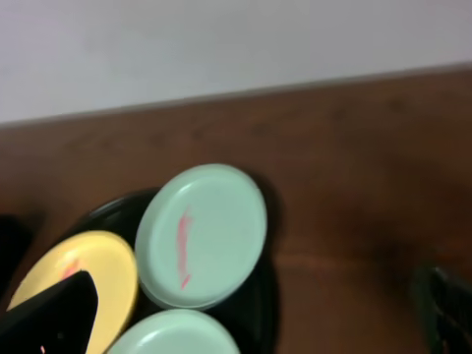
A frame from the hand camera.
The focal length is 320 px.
Query: In order to align with the yellow plate near 94,251, should the arm translate left or right?
Result: I'd say left.
Query: Still short of the yellow plate near 94,251 after the jaws advance 700 mm straight ahead? Write 1 for yes and 0 for no.
Result: 0
